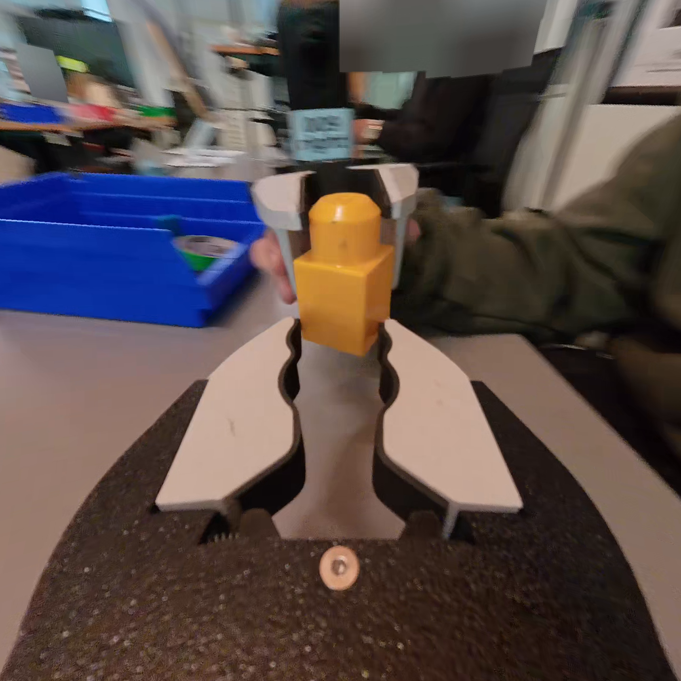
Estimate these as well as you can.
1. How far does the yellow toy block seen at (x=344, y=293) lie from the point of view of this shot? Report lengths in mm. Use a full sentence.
Relative to the camera, the yellow toy block seen at (x=344, y=293) sits at a depth of 118 millimetres.
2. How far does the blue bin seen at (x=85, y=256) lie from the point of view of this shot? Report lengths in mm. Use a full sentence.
Relative to the camera, the blue bin seen at (x=85, y=256) sits at a depth of 285 millimetres.
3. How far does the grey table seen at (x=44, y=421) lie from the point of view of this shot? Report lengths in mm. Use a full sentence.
Relative to the camera, the grey table seen at (x=44, y=421) sits at a depth of 229 millimetres.
